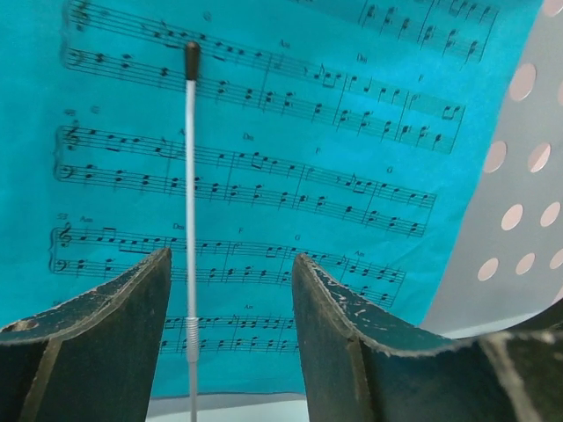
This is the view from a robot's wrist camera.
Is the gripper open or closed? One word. Open
what depth is the turquoise music sheet at (298, 185) at
(Unit: centimetres) Just the number. 17.9
Has the spot at pixel (310, 288) got more than 20 centimeters of space between it and the camera? (yes/no) no
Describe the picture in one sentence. A thin pale stick with a black tip lies over a turquoise sheet printed with music notation, with two black gripper fingers in the foreground and a grey surface with round spots at the right.
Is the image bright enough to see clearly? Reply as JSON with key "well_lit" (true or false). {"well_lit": true}
